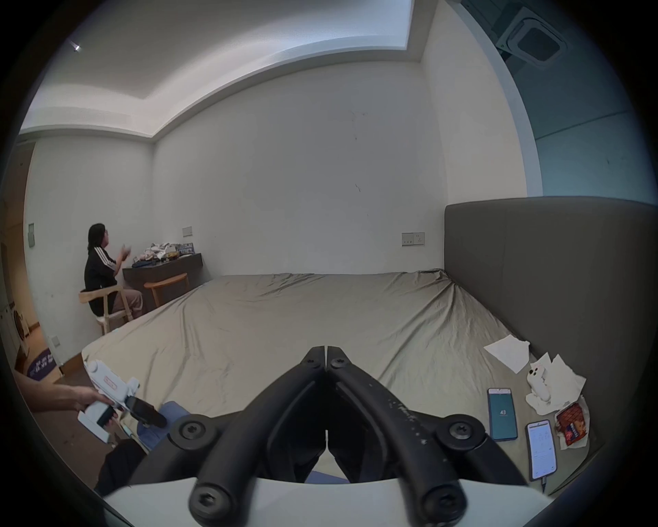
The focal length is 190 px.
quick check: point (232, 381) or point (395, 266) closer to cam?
Point (232, 381).
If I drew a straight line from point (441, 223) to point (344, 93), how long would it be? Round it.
4 feet.
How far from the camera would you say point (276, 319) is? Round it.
3 feet.
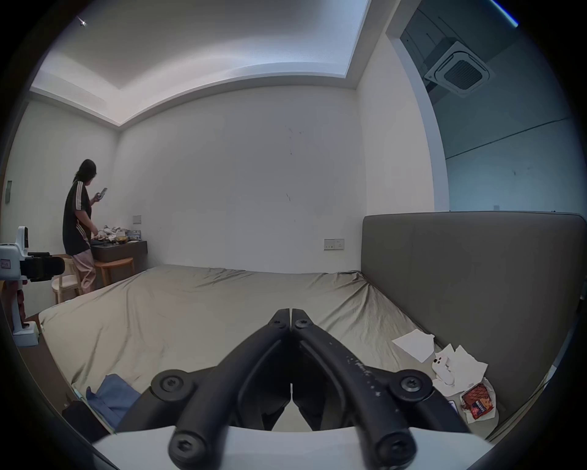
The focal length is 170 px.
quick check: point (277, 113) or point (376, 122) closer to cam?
Point (376, 122).
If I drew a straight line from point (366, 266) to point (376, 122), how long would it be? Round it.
4 feet.
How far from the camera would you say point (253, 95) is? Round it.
4 feet.
